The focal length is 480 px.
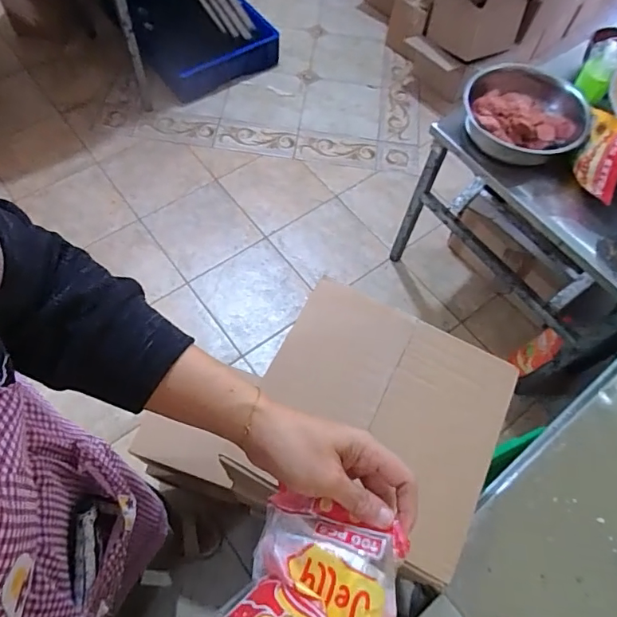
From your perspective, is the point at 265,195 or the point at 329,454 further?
the point at 265,195

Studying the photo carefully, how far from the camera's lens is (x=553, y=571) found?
568mm

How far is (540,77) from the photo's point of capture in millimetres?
1106

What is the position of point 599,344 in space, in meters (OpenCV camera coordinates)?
(0.638, 0.080, 1.095)

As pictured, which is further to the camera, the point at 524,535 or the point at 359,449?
the point at 524,535

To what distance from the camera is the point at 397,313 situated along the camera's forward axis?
0.53 metres

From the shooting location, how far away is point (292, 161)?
1.81m

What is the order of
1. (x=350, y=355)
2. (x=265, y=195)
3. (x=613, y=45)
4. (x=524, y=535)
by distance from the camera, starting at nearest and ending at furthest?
(x=350, y=355), (x=524, y=535), (x=613, y=45), (x=265, y=195)

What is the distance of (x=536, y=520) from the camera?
0.59 meters

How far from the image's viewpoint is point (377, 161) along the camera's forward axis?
6.015ft

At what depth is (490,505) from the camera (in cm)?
58.9

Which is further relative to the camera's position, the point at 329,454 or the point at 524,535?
the point at 524,535

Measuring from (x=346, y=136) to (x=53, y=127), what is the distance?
118.3 cm

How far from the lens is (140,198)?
1.67 m

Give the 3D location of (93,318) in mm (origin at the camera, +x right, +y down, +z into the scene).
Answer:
(-149, 7, 328)

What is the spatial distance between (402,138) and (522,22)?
590mm

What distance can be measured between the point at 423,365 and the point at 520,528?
0.835ft

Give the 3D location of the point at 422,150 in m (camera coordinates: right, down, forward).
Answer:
(0.427, -0.598, 1.851)

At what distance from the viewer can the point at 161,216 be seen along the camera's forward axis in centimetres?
163.9

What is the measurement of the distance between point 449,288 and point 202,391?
1340mm

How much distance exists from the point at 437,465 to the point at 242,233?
49.76 inches

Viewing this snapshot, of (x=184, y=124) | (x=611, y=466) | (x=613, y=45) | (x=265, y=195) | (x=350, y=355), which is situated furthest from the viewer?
(x=184, y=124)

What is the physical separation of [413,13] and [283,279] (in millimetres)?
1255
